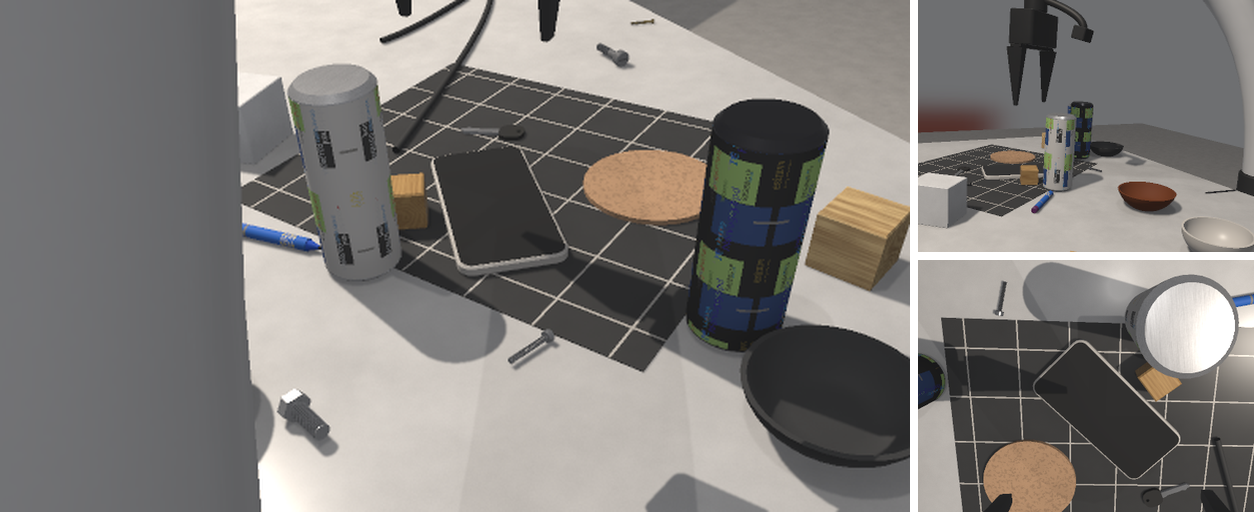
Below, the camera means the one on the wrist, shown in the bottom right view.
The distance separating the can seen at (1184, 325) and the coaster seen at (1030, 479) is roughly 26 cm.
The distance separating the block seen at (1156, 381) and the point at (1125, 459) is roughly 10 cm.
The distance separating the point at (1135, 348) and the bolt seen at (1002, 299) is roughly 14 cm.
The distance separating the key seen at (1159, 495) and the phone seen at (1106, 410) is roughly 12 cm.
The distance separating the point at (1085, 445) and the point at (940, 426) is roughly 16 cm.
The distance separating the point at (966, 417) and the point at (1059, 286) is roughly 17 cm.
